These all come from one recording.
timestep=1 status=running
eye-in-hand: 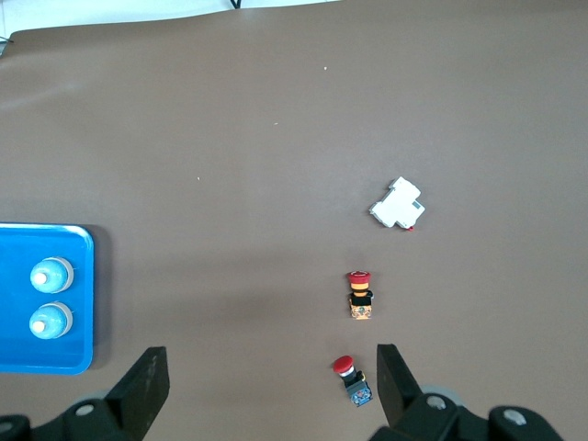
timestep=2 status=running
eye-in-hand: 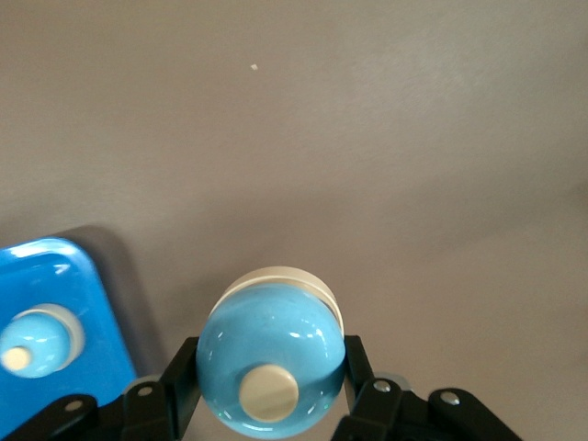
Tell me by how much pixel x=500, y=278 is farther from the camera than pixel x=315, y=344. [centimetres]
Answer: 19.5 cm.
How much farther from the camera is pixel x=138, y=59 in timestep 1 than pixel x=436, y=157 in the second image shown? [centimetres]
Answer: 33.0 cm.
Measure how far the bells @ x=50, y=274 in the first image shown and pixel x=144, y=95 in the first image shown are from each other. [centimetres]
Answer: 35.2 cm.
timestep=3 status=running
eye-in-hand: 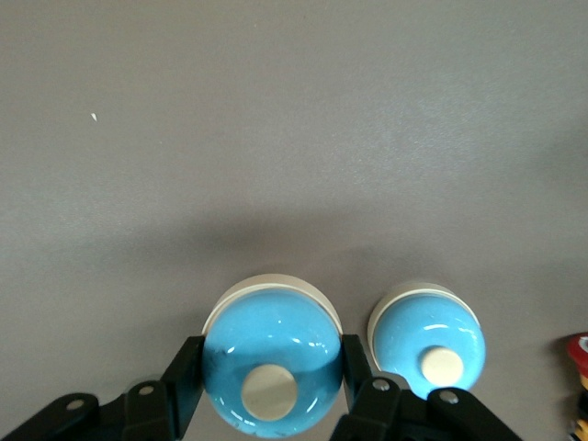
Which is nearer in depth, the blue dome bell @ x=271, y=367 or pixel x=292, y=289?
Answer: The blue dome bell @ x=271, y=367.
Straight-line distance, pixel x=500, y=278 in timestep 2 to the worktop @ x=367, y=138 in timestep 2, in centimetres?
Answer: 17.4 cm.
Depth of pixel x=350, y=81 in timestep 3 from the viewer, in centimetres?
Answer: 20.4 cm.
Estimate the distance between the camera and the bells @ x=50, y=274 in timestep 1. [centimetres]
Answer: 60.6 cm.
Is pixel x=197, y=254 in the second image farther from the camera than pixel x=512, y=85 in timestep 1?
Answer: No.
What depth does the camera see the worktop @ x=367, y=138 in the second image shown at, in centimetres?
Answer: 30.0 cm.
